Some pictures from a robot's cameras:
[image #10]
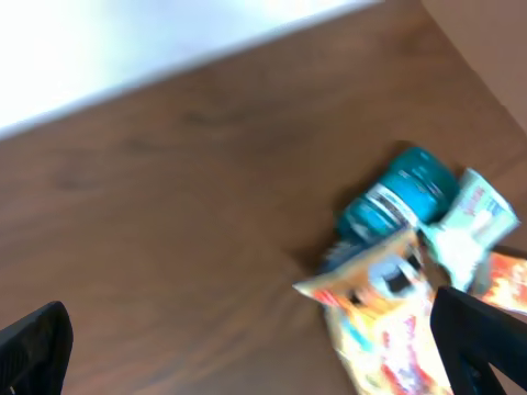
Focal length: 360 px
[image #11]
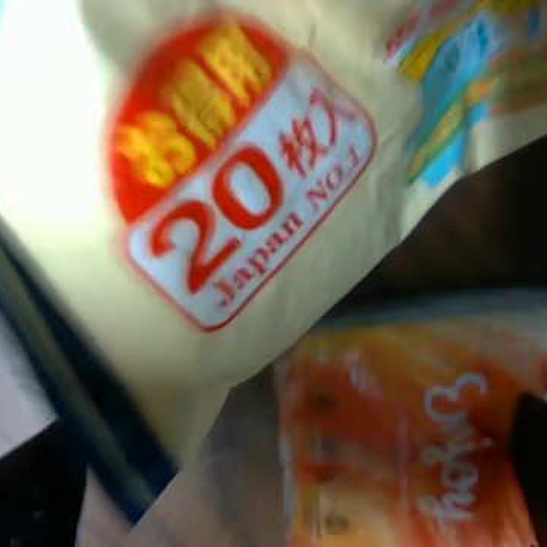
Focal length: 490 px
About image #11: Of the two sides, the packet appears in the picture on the right.
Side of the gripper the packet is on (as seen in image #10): right
